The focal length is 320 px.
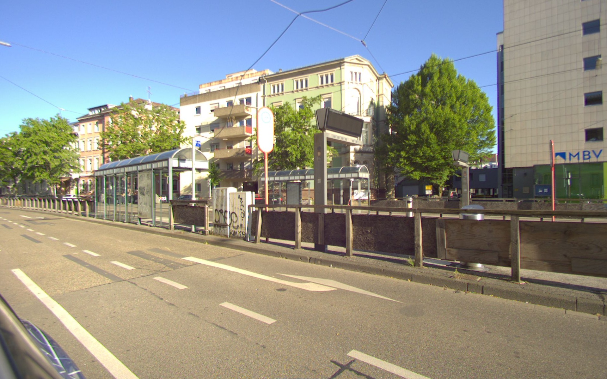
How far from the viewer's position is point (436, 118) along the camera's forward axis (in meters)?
28.4

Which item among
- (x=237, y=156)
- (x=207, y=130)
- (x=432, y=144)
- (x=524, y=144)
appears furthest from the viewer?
(x=207, y=130)

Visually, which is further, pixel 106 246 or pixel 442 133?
pixel 442 133

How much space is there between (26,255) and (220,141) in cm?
3746

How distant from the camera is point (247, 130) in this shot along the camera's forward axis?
40819 mm

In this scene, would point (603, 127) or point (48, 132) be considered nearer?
point (603, 127)

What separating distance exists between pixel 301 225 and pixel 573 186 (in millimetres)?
30386

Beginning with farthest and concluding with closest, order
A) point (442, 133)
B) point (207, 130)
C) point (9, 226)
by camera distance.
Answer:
point (207, 130)
point (442, 133)
point (9, 226)

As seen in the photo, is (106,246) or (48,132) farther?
(48,132)

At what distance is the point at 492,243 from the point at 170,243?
8184 millimetres

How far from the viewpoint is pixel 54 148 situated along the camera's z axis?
173 feet

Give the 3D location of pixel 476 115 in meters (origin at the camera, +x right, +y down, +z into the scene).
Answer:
(17.12, -6.85, 30.40)

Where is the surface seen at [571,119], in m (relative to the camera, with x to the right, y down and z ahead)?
(26.16, -6.43, 30.26)

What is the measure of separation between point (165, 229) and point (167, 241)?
6.85 feet

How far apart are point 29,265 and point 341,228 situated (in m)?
6.64

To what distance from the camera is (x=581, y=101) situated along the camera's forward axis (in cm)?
2979

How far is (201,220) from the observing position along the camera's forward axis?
9982 mm

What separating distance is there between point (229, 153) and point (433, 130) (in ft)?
80.7

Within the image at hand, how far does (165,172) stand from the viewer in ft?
46.8

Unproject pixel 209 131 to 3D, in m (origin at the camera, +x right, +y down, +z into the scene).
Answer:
(-12.77, -7.93, 45.16)

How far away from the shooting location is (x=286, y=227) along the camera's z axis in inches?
304

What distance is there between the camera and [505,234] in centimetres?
472

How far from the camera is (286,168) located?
32.9 meters
